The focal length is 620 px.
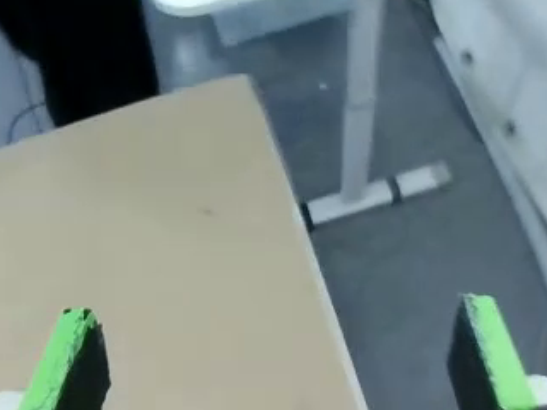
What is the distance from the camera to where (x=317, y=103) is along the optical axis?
186.7cm

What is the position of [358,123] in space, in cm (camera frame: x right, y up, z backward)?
(19.0, 17.8, -136.9)

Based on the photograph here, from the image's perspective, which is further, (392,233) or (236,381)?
(392,233)

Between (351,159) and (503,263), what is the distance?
51.4 centimetres

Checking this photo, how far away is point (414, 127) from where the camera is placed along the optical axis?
1818 millimetres

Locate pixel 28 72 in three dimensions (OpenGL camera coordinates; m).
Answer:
(-0.808, 0.436, -1.921)

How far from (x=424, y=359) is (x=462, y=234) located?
14.16 inches

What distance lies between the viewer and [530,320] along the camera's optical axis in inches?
59.45

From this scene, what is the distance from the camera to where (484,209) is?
167.5 centimetres

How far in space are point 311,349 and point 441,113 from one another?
151.9 cm

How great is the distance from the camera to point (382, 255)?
163.2cm

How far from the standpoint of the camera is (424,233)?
165.3 centimetres

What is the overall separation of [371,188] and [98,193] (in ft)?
4.134

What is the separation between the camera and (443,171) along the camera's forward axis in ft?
5.706

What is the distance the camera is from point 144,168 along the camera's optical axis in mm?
544

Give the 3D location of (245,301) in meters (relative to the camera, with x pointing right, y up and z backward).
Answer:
(-0.021, -0.075, -0.479)

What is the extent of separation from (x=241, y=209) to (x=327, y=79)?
1.458 metres

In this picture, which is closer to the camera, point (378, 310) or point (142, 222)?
point (142, 222)

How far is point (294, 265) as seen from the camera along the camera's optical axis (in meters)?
0.489

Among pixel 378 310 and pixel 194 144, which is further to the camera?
pixel 378 310

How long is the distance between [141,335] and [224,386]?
0.253 feet
